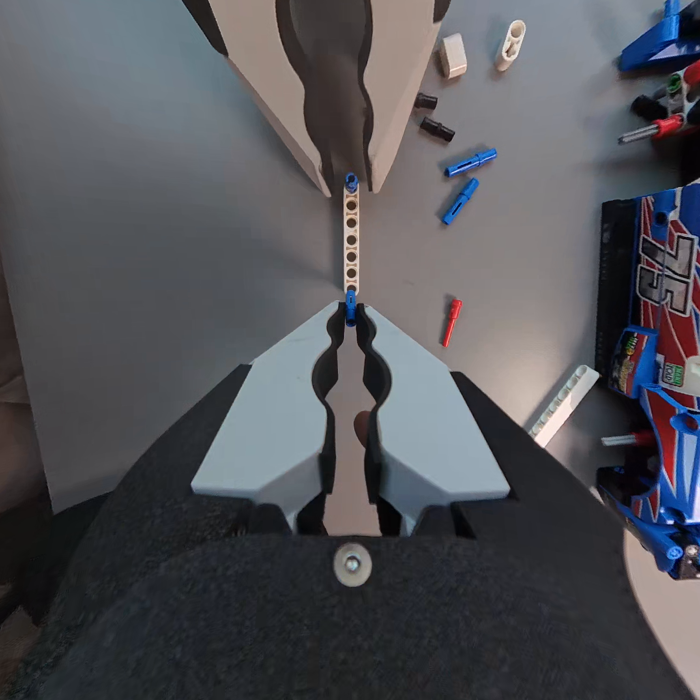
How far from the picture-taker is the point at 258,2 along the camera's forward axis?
8.9 centimetres

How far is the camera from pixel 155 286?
171mm

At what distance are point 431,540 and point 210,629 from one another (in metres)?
0.033

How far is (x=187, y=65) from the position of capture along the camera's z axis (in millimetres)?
145

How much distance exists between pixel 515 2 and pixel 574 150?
0.069 metres

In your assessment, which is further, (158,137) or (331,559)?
(158,137)

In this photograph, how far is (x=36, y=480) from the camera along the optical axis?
0.234 m

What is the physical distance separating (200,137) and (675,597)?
0.403 meters

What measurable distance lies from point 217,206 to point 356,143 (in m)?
0.075

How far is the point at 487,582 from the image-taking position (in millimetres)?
49

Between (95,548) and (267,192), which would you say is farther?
(267,192)

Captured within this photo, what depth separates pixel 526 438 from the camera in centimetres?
7.5

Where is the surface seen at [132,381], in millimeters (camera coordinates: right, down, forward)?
(-121, 17, 186)

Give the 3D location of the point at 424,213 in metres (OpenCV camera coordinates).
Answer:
(0.038, -0.069, 0.161)

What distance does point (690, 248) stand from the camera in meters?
0.132

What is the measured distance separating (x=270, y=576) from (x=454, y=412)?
52 millimetres

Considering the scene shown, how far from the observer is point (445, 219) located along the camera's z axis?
15.7cm

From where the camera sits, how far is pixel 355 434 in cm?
19.1

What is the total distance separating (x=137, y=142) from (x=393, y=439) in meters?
0.181

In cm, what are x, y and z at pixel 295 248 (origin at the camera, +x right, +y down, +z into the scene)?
(-2.8, -5.3, 16.6)
